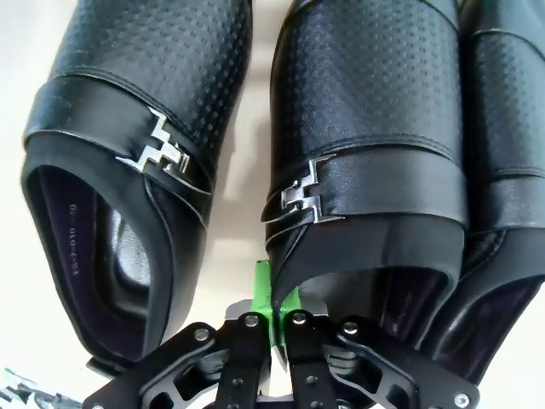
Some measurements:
estimated depth of pixel (93, 196) ... 5.5 inches
pixel (196, 74) depth estimate ... 4.5 inches
pixel (395, 180) depth (from camera) ... 3.6 inches
pixel (461, 102) range from camera ... 4.3 inches
lens-to-pixel (299, 32) distance ... 4.8 inches
estimated depth of pixel (375, 140) ... 3.9 inches
